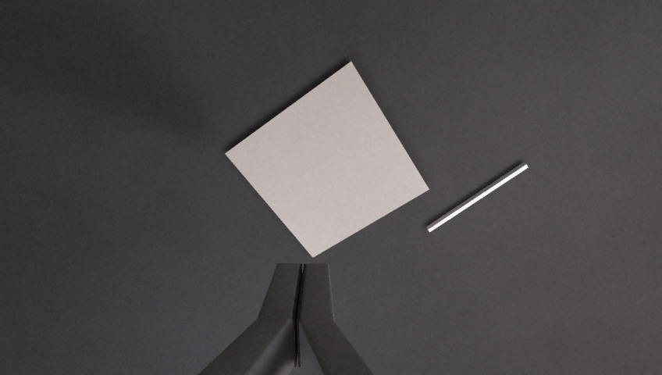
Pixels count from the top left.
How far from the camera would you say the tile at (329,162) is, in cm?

20.6 centimetres

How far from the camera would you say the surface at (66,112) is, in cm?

19.8 centimetres

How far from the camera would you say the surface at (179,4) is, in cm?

17.5 centimetres

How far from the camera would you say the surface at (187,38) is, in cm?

18.2 centimetres

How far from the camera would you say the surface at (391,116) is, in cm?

19.9 centimetres

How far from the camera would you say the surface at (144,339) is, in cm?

27.4 centimetres

